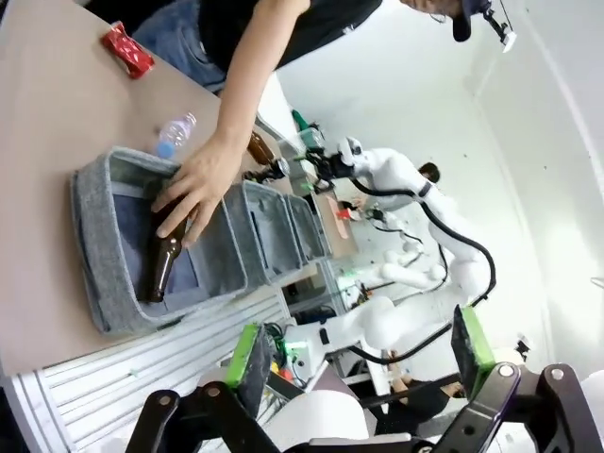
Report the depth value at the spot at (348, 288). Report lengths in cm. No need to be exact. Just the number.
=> 223
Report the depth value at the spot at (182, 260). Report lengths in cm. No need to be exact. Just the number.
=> 57
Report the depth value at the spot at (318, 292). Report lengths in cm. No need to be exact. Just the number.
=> 234
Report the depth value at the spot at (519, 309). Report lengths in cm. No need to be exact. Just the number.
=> 324
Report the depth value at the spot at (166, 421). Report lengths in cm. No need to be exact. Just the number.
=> 8
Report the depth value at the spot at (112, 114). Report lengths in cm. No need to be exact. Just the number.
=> 50
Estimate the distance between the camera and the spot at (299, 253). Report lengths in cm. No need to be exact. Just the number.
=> 98
